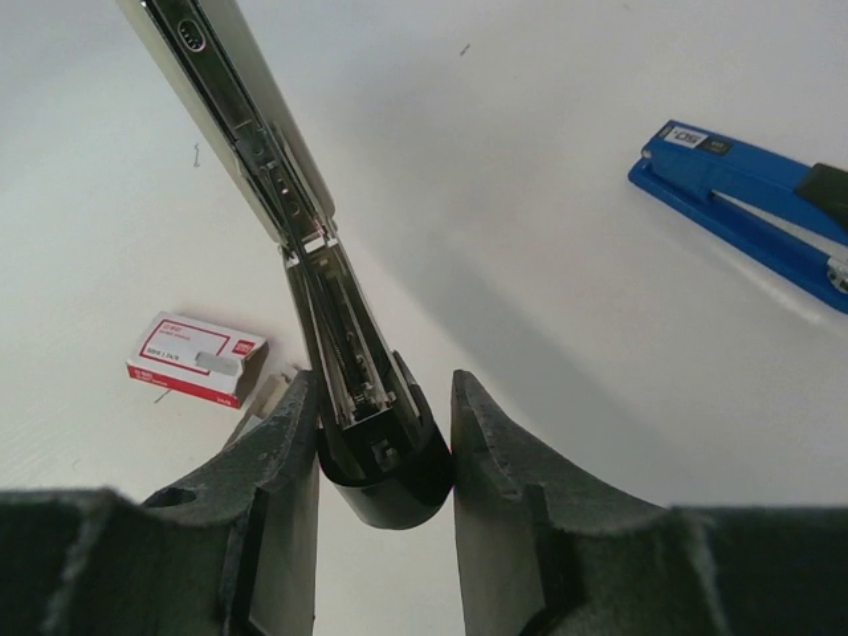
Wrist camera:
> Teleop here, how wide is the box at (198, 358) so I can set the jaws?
4.0 cm
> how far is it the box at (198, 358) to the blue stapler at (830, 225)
33.2 cm
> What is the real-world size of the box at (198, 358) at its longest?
6.9 cm
